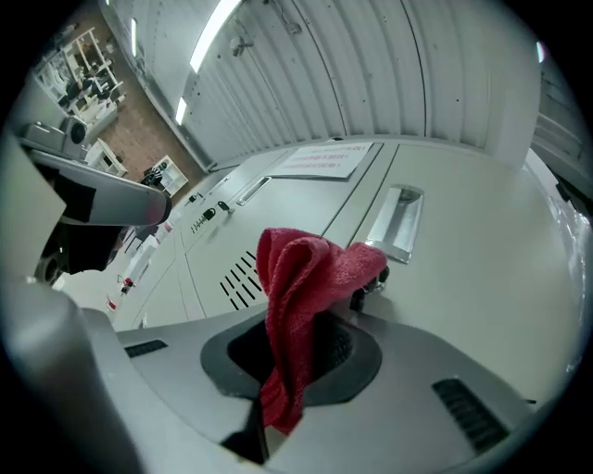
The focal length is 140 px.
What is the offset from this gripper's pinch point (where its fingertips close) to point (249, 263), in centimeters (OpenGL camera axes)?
(-5.2, 1.5, -6.4)

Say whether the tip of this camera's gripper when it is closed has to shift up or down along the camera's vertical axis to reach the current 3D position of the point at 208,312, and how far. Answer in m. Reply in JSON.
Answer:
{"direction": "down", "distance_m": 0.047}

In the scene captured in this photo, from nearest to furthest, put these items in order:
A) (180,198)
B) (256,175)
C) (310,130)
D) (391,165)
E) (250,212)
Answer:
(391,165)
(250,212)
(256,175)
(310,130)
(180,198)

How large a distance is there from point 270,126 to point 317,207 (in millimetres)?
2114

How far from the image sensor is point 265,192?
27.8 centimetres

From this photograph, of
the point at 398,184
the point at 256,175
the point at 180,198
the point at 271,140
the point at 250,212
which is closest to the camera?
the point at 398,184

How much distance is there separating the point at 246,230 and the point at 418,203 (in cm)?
24.0

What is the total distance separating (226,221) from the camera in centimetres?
26.9

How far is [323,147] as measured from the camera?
1.043ft

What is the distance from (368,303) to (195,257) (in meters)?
0.29

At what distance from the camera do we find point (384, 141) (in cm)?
23.8

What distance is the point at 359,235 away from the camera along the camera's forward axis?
13.4 cm

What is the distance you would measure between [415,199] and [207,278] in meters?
0.30

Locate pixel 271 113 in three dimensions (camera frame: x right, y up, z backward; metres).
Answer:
(-0.310, 1.548, -1.452)

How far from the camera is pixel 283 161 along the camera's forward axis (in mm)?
361

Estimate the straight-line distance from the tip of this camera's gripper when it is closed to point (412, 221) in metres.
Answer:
0.14

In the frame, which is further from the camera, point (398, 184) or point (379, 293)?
point (398, 184)

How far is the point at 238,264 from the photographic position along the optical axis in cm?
17.8

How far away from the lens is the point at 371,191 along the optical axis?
0.542ft

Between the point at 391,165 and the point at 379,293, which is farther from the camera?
the point at 391,165

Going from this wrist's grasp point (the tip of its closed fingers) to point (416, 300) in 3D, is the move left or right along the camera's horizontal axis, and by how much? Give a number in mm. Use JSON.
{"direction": "right", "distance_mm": 98}

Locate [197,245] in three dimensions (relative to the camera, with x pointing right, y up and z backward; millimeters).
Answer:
(-209, -26, -261)

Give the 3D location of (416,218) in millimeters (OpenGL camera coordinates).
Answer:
(124, 15, -117)

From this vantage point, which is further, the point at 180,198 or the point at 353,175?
the point at 180,198

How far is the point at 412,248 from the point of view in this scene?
104 millimetres

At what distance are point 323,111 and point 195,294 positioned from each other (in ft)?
5.45

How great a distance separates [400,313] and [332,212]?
0.13 meters
